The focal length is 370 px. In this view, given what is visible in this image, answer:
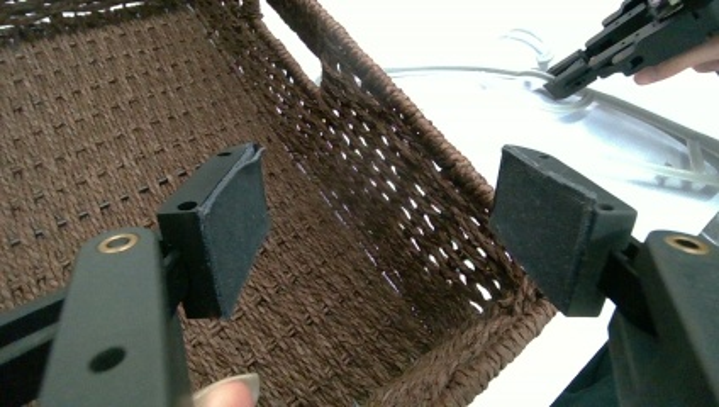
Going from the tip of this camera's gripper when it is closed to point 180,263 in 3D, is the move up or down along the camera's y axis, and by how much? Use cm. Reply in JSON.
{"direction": "down", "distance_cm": 1.7}

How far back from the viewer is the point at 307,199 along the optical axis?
0.258 m

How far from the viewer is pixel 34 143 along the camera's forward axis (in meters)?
0.241

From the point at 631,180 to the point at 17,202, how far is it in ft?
1.527

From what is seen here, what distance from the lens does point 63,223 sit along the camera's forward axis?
0.218m

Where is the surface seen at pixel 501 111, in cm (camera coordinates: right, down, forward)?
(13.3, -8.7, 34.5)

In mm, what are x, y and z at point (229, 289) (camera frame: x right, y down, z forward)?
(-31, 20, 87)

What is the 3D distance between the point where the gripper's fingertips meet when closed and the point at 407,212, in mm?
83

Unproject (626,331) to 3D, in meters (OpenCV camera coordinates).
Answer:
(0.053, 0.025, 0.072)

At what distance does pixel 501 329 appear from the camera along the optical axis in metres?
0.120

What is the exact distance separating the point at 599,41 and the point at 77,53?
1.469 ft

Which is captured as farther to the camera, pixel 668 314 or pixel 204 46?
pixel 204 46

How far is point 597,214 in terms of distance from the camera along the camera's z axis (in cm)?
7.5

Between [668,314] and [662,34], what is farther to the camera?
[662,34]

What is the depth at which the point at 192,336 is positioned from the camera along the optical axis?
0.200 meters

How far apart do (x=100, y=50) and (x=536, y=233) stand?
0.348 meters

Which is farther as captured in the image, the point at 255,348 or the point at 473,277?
the point at 255,348

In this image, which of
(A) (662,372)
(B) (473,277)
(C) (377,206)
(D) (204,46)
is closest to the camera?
(A) (662,372)

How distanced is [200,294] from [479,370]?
0.256 feet

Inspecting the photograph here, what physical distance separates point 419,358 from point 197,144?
0.206m

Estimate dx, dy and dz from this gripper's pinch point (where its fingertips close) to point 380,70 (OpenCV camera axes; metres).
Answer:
(0.005, -0.055, 0.056)

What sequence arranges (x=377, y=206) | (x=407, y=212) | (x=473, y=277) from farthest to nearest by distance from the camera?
(x=377, y=206) > (x=407, y=212) > (x=473, y=277)

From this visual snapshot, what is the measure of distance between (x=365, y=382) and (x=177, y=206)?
166mm

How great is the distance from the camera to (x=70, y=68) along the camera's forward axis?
0.278 m

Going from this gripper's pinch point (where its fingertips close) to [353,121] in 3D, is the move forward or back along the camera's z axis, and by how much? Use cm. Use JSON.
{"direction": "forward", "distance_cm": 8.6}

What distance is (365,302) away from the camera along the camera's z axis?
0.228 meters

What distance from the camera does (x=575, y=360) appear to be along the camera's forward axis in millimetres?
237
